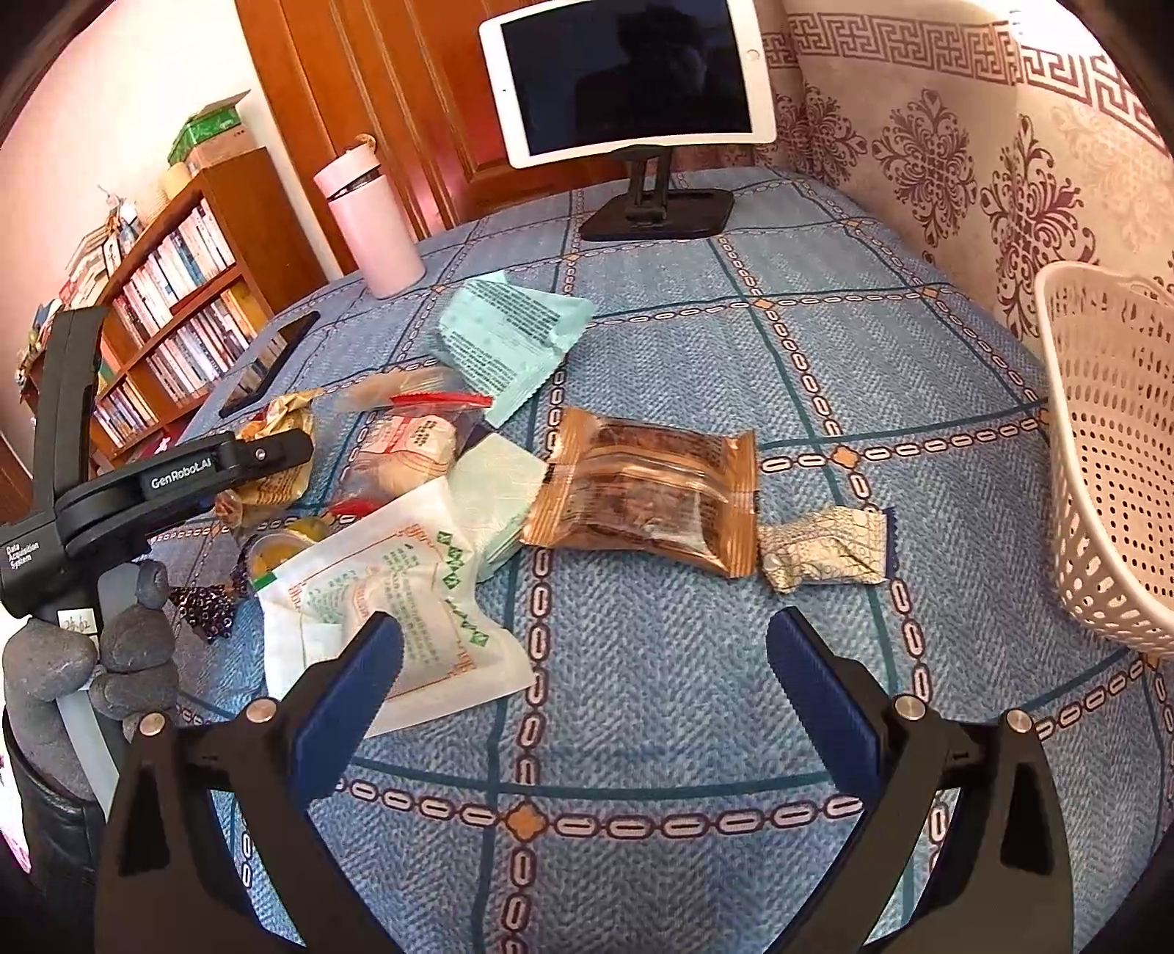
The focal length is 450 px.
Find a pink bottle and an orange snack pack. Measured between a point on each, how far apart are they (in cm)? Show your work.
Pink bottle: pixel (360, 197), depth ≈ 32.7 cm
Orange snack pack: pixel (625, 485), depth ≈ 16.0 cm
Gap across the image ≈ 35.6 cm
Depth gap = 32.7 − 16.0 = 16.7 cm
Straight-line distance = √(gap across the image² + depth gap²) = √(35.6² + 16.7²) = 39.3 cm
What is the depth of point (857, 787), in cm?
5.5
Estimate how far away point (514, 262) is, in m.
0.377
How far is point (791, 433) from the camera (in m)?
0.178
